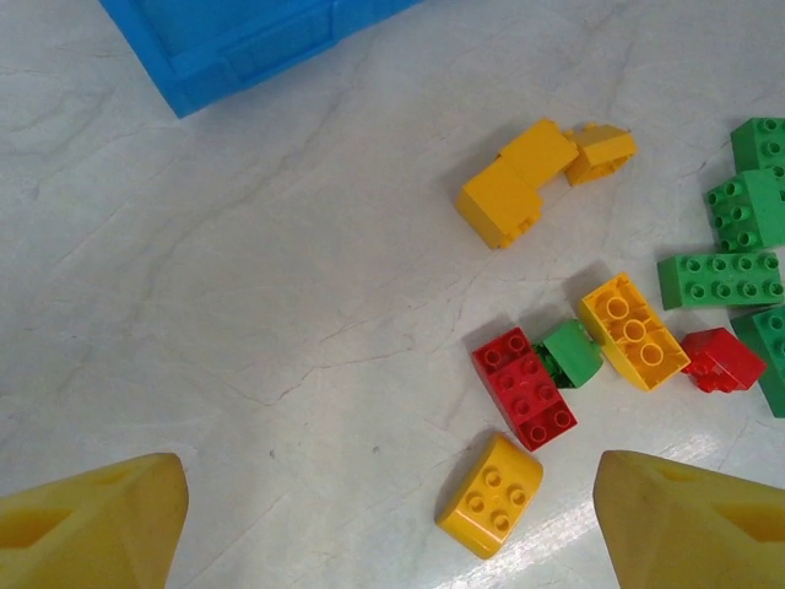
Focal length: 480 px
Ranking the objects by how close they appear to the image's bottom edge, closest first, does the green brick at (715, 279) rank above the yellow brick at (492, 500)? no
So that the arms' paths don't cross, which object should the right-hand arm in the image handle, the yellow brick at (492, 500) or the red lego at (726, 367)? the red lego
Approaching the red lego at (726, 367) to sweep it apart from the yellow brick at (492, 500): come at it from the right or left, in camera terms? left
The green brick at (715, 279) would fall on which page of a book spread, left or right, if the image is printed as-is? right
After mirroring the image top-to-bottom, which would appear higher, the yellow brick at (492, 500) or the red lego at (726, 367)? the yellow brick
